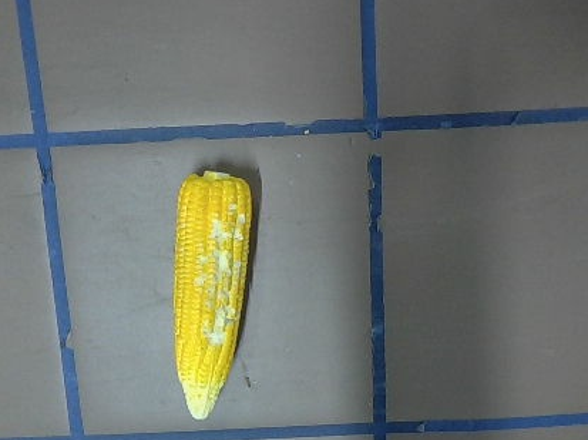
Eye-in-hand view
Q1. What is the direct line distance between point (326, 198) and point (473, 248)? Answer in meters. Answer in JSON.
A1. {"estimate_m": 0.117}

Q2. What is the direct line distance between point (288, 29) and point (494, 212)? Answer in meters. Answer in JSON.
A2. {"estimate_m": 0.201}

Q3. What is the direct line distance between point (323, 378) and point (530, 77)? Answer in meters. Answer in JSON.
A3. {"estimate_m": 0.271}

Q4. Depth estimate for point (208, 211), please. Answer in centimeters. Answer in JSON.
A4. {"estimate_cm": 44.6}

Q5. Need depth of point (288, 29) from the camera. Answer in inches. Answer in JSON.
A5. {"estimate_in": 18.4}

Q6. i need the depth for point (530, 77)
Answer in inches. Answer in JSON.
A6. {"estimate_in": 18.6}

